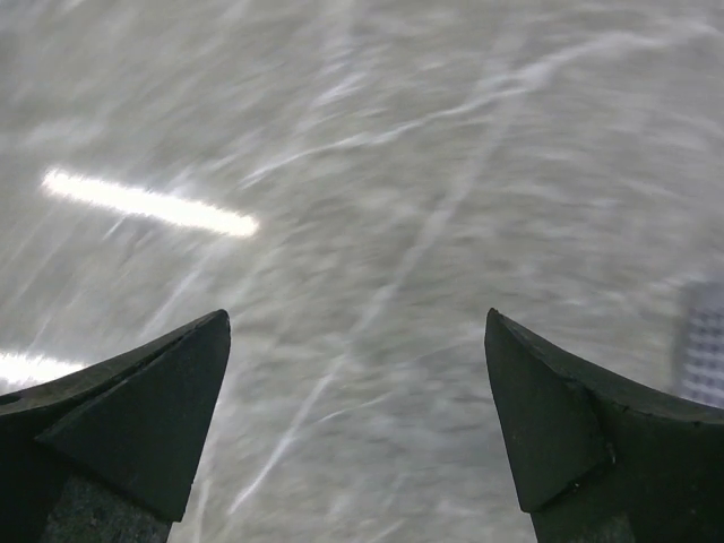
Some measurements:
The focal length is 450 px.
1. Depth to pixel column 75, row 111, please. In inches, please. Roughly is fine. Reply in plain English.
In this image, the depth of pixel column 75, row 111 is roughly 10 in.
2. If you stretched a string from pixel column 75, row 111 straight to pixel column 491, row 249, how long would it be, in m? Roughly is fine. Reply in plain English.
The straight-line distance between pixel column 75, row 111 and pixel column 491, row 249 is 0.27 m.
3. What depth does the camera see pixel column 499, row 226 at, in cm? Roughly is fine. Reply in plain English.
The distance from the camera to pixel column 499, row 226 is 30 cm.
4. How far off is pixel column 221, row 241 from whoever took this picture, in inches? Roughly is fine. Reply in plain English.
The estimated depth of pixel column 221, row 241 from the camera is 11 in.
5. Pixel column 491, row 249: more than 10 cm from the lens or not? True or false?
true
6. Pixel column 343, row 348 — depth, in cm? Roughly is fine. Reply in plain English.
Along the camera's viewing axis, pixel column 343, row 348 is 28 cm out.
